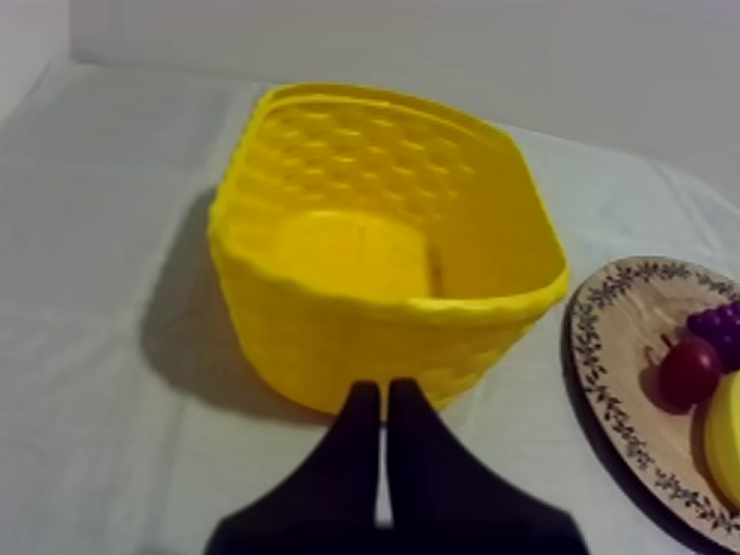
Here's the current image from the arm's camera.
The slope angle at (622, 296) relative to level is 7 deg.
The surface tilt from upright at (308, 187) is 13 deg.
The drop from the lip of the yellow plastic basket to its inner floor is 0.111 m.
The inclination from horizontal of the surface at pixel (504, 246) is 78 deg.
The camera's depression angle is 41 deg.
